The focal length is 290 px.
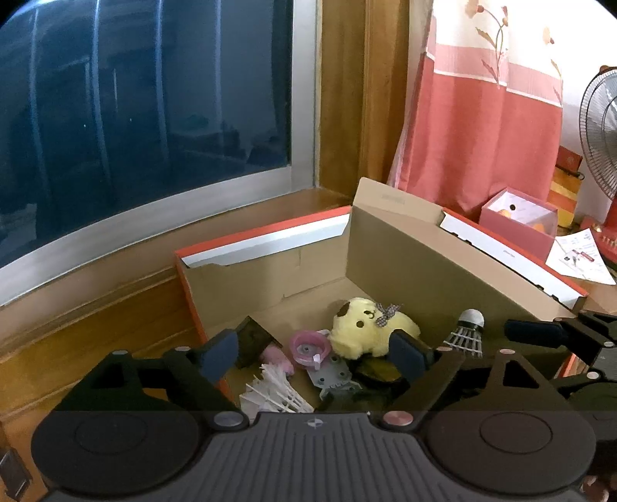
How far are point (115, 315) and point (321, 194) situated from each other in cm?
37.6

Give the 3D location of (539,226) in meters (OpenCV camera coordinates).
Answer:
(0.598, -0.098, 0.600)

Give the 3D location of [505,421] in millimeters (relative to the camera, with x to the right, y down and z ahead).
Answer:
(43, 36, 48)

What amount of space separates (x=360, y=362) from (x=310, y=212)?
0.236m

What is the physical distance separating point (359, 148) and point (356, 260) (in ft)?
0.580

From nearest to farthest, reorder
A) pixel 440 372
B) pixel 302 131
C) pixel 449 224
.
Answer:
pixel 440 372 < pixel 302 131 < pixel 449 224

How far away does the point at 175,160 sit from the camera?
1.136 ft

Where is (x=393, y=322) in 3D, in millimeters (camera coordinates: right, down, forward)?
(85, 64, 305)

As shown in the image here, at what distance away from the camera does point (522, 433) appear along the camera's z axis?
0.043 m

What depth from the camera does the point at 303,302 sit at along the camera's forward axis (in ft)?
1.305

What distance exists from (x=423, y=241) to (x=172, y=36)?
1.360 feet

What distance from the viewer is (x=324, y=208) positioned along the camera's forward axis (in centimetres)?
44.9

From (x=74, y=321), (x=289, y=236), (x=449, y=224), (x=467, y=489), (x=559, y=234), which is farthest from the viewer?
(x=559, y=234)

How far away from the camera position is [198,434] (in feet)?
0.165

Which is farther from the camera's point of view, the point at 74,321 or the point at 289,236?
the point at 289,236

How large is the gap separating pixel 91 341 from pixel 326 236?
328 millimetres

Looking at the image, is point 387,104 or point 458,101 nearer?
point 387,104

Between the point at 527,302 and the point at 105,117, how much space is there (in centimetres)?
51.6

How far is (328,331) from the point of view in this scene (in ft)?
1.073

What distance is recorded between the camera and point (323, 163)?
0.493 metres

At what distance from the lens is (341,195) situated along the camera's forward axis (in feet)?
1.613

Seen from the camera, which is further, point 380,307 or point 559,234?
point 559,234

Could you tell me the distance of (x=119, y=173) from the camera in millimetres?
298
